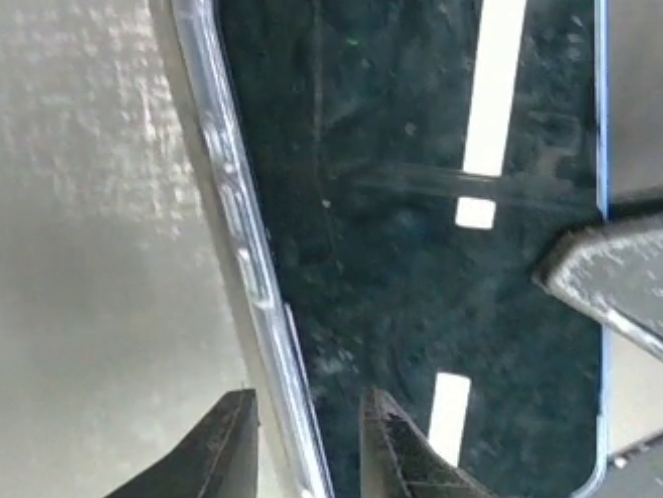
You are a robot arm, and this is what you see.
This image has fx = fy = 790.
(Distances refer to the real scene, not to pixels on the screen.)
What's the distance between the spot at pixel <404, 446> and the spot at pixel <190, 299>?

0.065m

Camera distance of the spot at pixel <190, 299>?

0.160m

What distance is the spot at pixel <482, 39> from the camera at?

0.152m

